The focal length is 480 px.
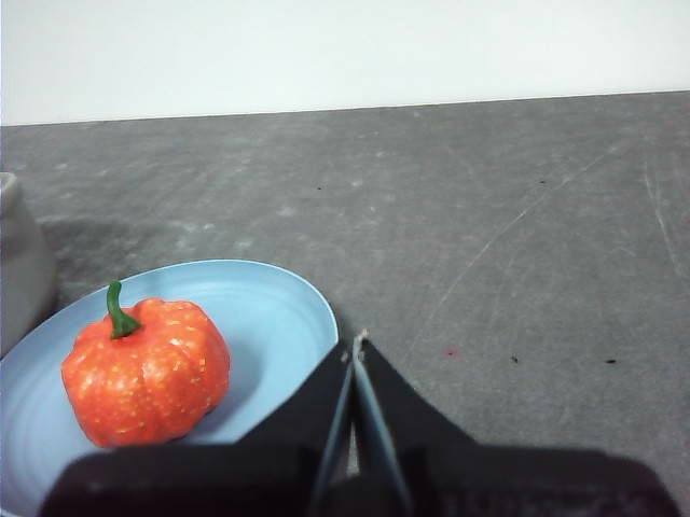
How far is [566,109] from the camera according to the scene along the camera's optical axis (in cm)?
64.9

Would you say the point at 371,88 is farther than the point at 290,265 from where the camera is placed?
Yes

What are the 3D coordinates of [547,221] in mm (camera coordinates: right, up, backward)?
(163, 30, -412)

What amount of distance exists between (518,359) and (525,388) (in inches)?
0.86

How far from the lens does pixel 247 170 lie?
57.0cm

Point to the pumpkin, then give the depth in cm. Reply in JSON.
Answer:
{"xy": [147, 372], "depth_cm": 23.0}

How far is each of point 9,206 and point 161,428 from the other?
0.145 meters

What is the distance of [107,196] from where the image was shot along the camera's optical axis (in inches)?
21.39

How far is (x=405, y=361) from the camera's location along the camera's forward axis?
0.962 feet

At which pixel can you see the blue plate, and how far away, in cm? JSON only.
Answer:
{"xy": [271, 307], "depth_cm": 33.7}

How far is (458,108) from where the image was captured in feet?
2.292

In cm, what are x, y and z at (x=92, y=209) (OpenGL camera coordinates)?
(-27.6, 5.0, -51.6)

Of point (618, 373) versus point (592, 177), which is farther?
point (592, 177)

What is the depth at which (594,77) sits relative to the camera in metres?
0.673

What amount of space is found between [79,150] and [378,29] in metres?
0.453

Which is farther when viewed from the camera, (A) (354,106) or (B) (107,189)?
(A) (354,106)

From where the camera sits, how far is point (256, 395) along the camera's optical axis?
0.279 metres

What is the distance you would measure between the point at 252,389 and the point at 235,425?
0.025 metres

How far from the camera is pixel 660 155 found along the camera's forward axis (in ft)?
1.627
